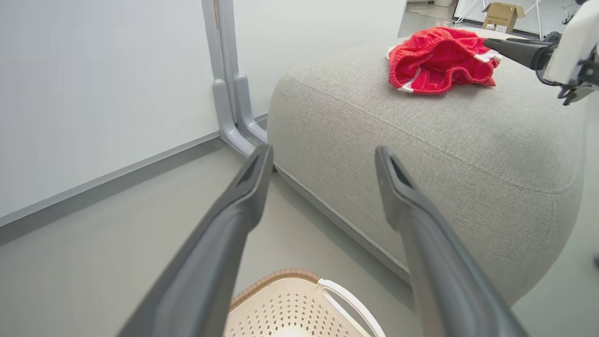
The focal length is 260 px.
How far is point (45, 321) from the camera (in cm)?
39.9
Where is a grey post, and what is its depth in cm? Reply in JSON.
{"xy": [224, 53], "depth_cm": 68.6}
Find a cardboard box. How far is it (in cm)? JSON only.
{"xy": [503, 14], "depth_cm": 261.0}
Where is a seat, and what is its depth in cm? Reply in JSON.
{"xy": [451, 132], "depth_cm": 35.8}
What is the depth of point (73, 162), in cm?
52.7
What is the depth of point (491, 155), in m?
0.328
